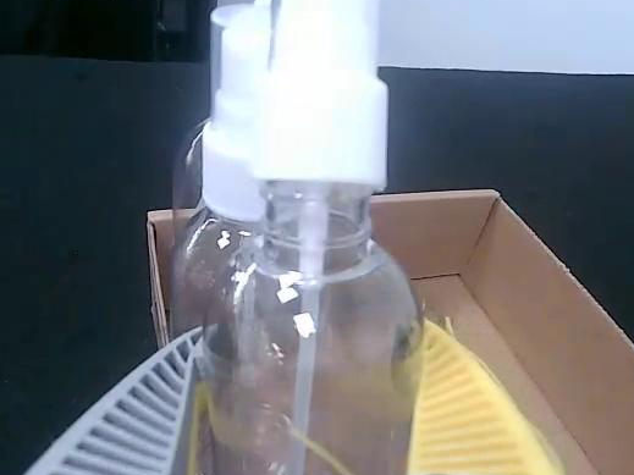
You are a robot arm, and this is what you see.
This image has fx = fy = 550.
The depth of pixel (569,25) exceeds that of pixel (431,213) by 0.57 metres.
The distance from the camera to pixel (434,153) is 0.35 metres.
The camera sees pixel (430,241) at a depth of 0.25 metres.
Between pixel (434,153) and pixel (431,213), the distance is 0.12 metres.
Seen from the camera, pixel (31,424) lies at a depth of 0.18 metres.
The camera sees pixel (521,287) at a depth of 0.24 metres.
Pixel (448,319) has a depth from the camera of 0.25 metres.
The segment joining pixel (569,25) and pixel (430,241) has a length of 0.71 metres.
